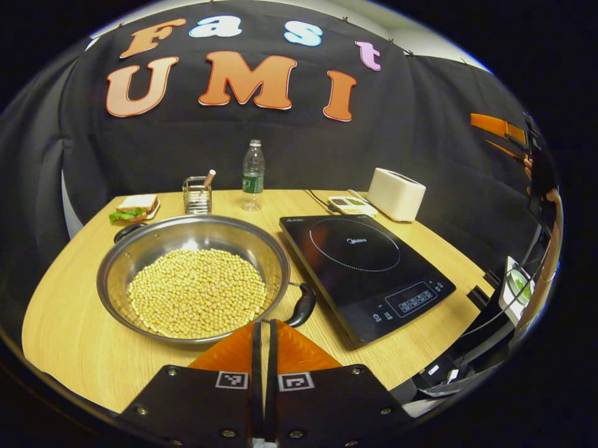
Q1. Does the gap between the lens and the surface at (118, 252) exceed 40 cm?
A1. no

Q2. From the camera's point of view, which is nearer: the surface at (270, 218) or the surface at (346, 250)?
A2. surface at (346, 250)

Q3. From this vantage point, how far off is the surface at (144, 242)? (Unit: centimetres) Number only.
A3. 26.3

Q4. The surface at (217, 312) is how far from the camera? (Unit: centimetres) Number only.
A4. 22.1

Q5. What's the distance from my viewpoint to the surface at (285, 317)? (Unit: centimetres) Number only.
A5. 26.5

Q6. What's the as-the-crow-flies distance from the surface at (217, 312) to the surface at (270, 218)? (Unit: centimetres) Number only.
A6. 34.9

